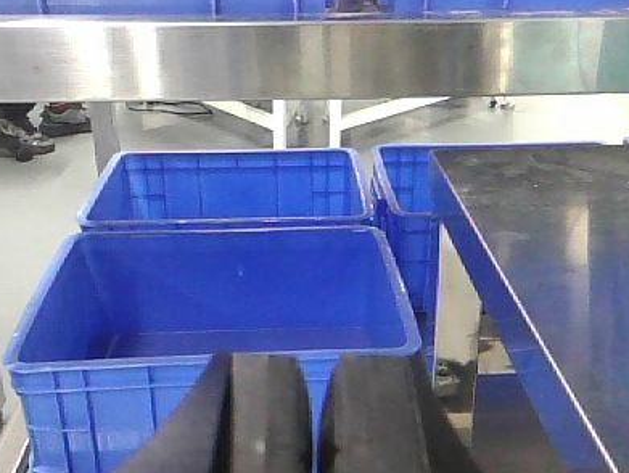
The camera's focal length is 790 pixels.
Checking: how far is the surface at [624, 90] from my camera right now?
63.2cm.

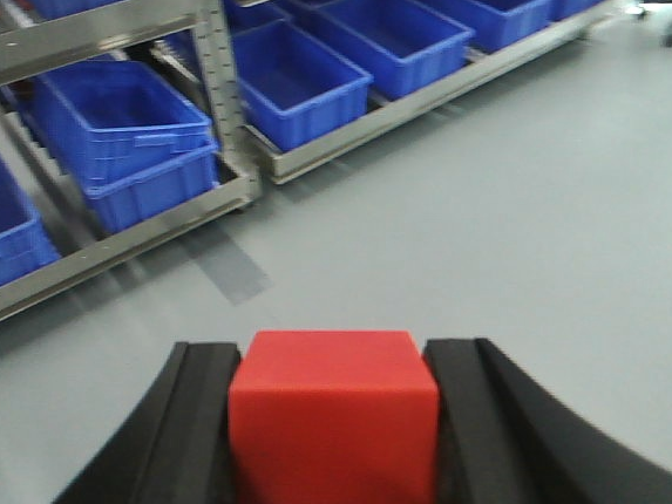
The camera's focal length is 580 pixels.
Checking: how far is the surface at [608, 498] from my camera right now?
6.9cm.

